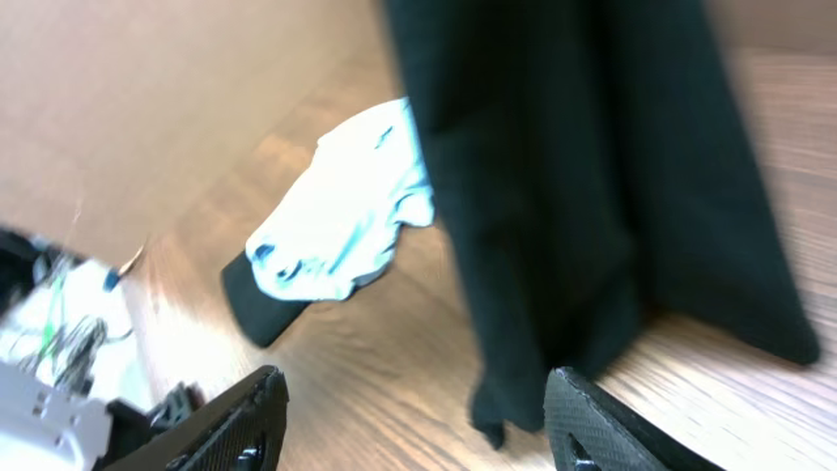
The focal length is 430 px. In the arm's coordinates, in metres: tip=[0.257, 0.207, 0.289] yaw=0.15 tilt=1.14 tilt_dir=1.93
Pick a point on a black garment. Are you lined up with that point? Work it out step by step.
Black garment: pixel (632, 240)
Spot straight below the gripper: below the image
Offset right in the image ≈ 0.085 m
Offset up in the image ≈ 0.167 m
Image right, in the arm's axes = (cos(yaw), sin(yaw)) = (cos(0.15), sin(0.15)) = (0.989, 0.149)
Image up, in the arm's axes = (-sin(yaw), cos(yaw)) = (-0.149, 0.989)
Move = offset right · image right + offset up · image up = 0.085 · (0.989, 0.149) + 0.167 · (-0.149, 0.989) = (0.059, 0.178) m
Goal = tip + move = (0.257, 0.207) + (0.059, 0.178) = (0.316, 0.385) m
Length of the move = √(0.059² + 0.178²) = 0.188 m
Lined up (within 0.02 m)? 0.188 ≥ 0.02, so no
